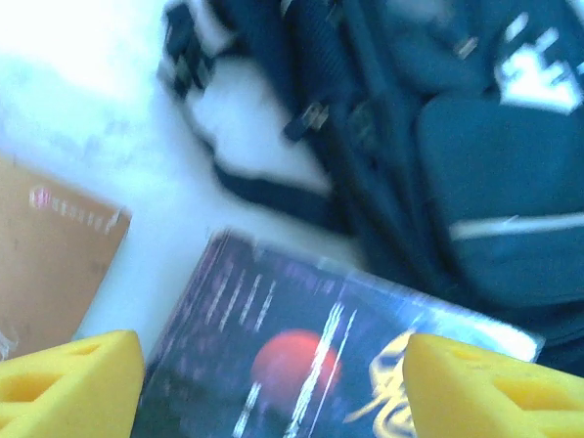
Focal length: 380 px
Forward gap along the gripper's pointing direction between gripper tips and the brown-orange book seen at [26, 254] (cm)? Around 7.2 centimeters forward.
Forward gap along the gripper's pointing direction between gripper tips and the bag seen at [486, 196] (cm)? Around 17.8 centimeters forward.
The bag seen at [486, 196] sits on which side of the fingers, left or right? The bag seen at [486, 196]? right.
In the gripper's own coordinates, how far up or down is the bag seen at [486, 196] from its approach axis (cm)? It's 3.6 centimeters down in the gripper's frame.
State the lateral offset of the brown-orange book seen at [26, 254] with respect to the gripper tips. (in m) Should be 0.111 meters to the left.
